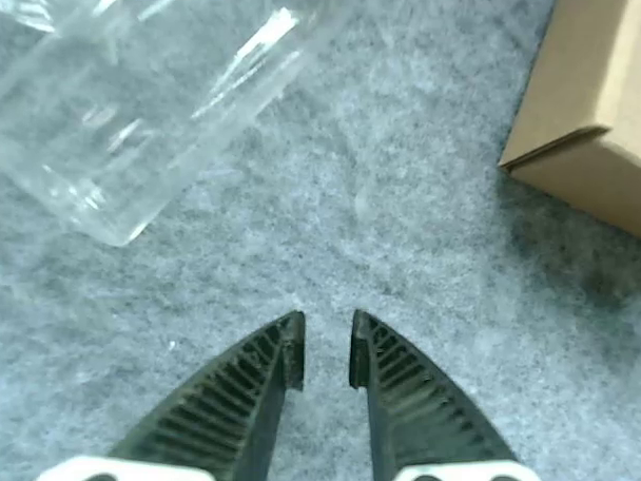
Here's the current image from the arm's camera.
How far is pixel (562, 177) from where the picture was taken? Answer in inches.
5.2

What's the camera's distance to pixel (342, 5)? Answer in inches.
5.7

distance camera pixel (384, 22)
Answer in inches.
5.7

What's the camera's distance to pixel (322, 223)? Answer in inches.
5.4

What's the depth of pixel (83, 176) in this frame? Answer in inches.
5.1

Report the depth value at pixel (248, 207). Answer in inches.
5.3

